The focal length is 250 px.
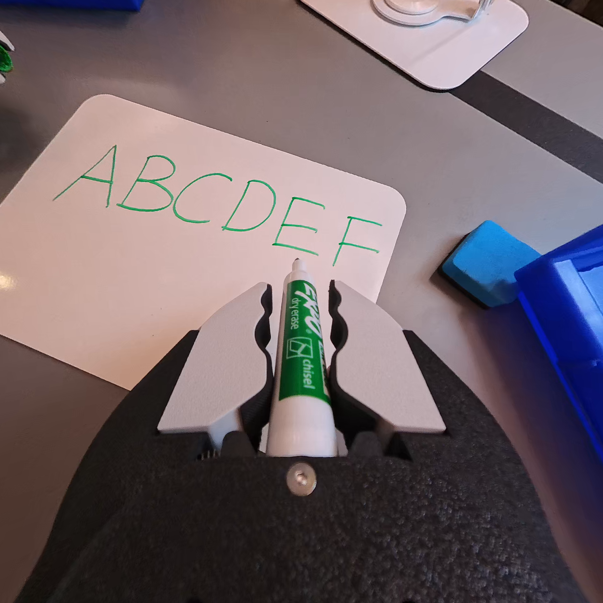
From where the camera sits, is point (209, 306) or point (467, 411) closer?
point (467, 411)

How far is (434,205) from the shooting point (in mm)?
219

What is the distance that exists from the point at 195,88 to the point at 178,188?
11.8 centimetres

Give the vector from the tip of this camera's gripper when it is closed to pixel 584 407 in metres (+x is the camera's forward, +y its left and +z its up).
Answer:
(0.005, -0.167, -0.070)

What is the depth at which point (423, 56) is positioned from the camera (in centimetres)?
26.0

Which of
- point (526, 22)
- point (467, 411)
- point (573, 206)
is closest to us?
point (467, 411)

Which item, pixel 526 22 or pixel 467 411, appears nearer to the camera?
pixel 467 411

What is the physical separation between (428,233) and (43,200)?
0.329 metres

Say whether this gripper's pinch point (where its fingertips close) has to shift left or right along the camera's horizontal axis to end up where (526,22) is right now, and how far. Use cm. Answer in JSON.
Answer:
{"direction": "right", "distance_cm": 24.4}

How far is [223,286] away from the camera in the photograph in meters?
0.198

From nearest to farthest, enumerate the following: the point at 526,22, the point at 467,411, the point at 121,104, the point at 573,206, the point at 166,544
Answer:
the point at 166,544 → the point at 467,411 → the point at 573,206 → the point at 121,104 → the point at 526,22

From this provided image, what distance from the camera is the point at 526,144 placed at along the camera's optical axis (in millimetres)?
236

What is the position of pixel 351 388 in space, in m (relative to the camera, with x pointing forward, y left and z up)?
(0.072, -0.014, -0.025)

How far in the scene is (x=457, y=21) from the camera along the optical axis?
27.3cm

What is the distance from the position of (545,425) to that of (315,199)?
0.237m

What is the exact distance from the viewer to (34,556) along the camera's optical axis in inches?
6.02

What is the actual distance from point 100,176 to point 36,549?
0.889 ft

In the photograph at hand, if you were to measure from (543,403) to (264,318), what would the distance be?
0.209 meters

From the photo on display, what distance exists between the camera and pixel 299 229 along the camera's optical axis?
0.211 meters

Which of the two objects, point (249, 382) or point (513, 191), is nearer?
point (249, 382)

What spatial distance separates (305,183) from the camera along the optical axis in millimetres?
223

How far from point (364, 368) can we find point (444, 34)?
0.382 metres

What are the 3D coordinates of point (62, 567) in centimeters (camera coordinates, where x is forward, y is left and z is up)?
(4.2, 4.0, -4.4)

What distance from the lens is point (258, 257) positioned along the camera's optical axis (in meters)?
0.205

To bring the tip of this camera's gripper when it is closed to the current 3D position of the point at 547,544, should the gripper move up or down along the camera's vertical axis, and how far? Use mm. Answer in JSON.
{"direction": "down", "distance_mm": 51}

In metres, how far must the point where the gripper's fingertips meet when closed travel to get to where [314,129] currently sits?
0.182

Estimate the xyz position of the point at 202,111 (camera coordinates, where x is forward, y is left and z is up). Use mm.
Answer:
(244, 96, 183)
